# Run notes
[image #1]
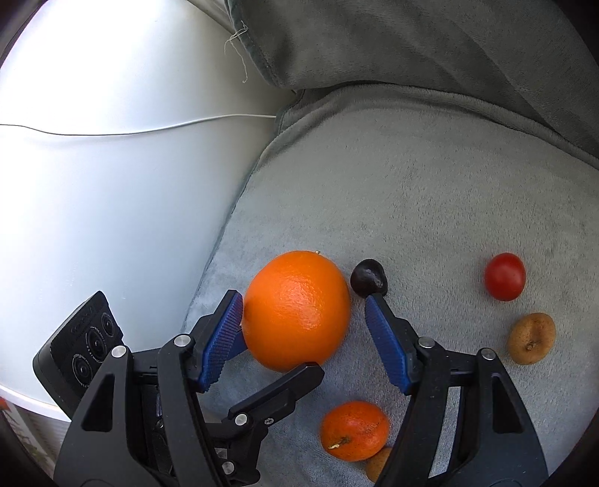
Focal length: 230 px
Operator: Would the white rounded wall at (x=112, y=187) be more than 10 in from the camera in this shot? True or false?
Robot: False.
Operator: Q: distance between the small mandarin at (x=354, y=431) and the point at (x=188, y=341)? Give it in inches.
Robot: 3.8 in.
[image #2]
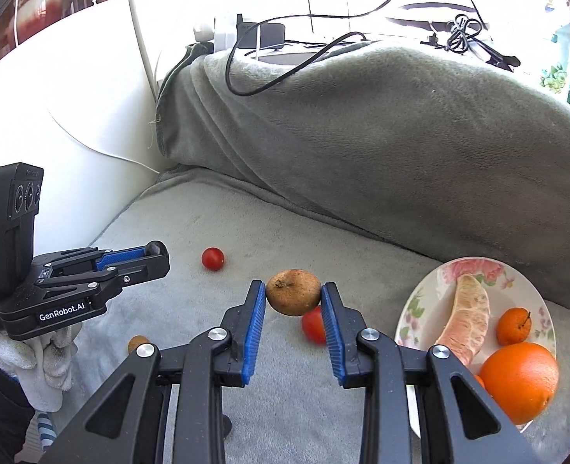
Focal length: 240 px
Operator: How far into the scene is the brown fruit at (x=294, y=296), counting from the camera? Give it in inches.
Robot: 4.6 in.
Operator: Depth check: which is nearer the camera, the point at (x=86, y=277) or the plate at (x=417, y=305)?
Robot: The point at (x=86, y=277).
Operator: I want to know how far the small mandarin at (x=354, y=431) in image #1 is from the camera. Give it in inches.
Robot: 3.4 in.
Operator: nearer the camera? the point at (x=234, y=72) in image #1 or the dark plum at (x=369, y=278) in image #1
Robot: The dark plum at (x=369, y=278) in image #1.
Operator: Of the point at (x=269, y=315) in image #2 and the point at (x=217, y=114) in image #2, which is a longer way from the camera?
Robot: The point at (x=217, y=114) in image #2.
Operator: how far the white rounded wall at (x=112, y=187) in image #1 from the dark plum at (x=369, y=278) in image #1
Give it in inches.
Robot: 9.2 in.
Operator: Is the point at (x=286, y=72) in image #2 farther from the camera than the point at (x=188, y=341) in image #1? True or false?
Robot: True.
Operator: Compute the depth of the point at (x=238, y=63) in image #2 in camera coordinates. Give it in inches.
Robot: 7.1 in.
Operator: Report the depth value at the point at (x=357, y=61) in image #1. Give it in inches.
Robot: 5.6 in.
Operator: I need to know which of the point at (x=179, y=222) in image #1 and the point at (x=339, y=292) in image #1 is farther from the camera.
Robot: The point at (x=179, y=222) in image #1.
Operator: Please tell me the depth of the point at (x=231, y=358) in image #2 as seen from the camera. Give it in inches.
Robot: 2.8 in.
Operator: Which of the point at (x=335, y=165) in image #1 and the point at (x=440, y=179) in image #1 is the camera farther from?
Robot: The point at (x=335, y=165) in image #1.
